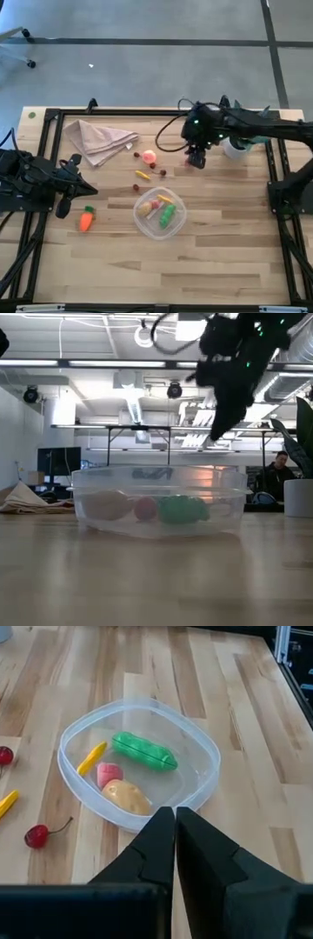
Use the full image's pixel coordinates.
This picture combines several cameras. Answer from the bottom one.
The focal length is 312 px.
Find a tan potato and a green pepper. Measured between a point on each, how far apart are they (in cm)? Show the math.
Tan potato: pixel (128, 796), depth ≈ 34.9 cm
Green pepper: pixel (144, 751), depth ≈ 39.3 cm
Difference in the image plane ≈ 5.6 cm
Depth difference = 39.3 - 34.9 = 4.4 cm
Straight-line distance = √(difference in the image plane² + depth difference²) = √(5.6² + 4.4²) = 7.1 cm
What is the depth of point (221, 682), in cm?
56.8
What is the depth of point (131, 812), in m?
0.34
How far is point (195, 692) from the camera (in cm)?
53.4
